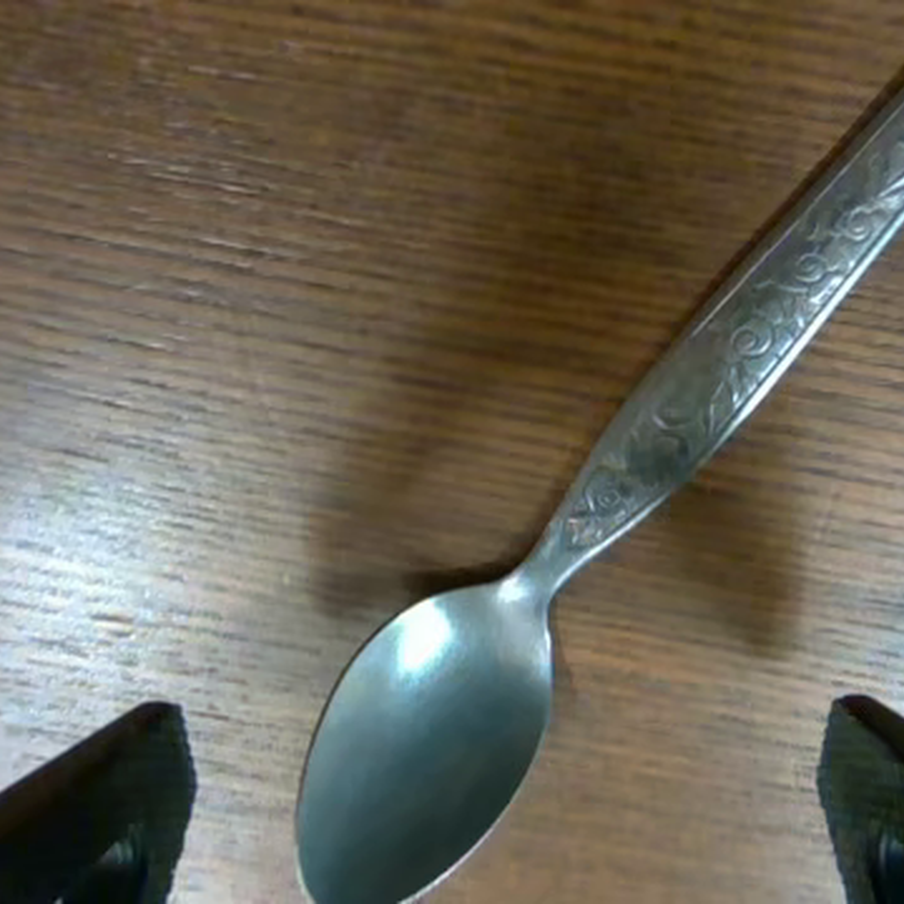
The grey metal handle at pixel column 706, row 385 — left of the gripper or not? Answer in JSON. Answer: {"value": false}
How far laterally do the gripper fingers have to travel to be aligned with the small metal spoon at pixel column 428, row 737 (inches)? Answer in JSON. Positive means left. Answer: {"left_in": 0.4}
